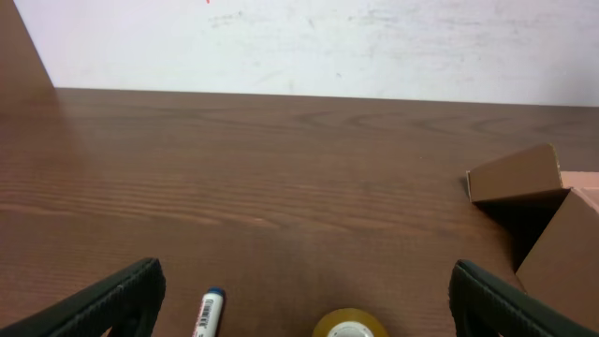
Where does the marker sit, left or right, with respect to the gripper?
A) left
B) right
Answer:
A
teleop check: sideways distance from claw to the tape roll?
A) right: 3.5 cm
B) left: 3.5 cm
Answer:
A
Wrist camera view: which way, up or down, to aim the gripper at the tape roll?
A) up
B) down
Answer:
B
